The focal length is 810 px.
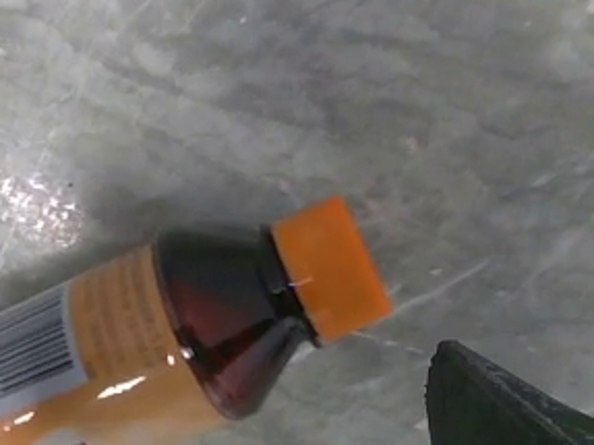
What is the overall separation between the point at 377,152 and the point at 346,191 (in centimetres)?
1.2

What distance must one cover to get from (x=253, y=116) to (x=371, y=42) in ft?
0.104

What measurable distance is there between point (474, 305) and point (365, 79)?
0.063m

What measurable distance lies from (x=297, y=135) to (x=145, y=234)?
0.145 feet

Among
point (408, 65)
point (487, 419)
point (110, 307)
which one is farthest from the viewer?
point (408, 65)

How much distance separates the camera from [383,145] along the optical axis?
0.637ft

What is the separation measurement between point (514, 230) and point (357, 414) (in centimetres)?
6.2

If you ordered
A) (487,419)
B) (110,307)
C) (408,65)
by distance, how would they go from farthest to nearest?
1. (408,65)
2. (110,307)
3. (487,419)

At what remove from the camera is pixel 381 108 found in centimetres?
19.2

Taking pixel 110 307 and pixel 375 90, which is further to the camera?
pixel 375 90

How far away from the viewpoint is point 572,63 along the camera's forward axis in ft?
0.625

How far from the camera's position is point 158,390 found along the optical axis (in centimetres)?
16.1

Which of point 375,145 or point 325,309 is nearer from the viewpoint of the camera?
point 325,309

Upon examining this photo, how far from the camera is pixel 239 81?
0.189 metres

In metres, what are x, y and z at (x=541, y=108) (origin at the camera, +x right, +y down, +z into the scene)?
(0.056, -0.026, 0.193)

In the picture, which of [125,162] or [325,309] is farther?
[125,162]

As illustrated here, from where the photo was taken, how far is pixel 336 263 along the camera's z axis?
0.168 meters

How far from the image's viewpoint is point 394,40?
188 mm

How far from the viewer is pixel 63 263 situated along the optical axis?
0.199 m

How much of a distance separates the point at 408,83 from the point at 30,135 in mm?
90

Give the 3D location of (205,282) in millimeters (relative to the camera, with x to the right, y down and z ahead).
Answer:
(-19, 12, 165)

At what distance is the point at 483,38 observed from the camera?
7.42 inches

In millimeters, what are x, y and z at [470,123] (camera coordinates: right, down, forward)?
(40, -23, 193)
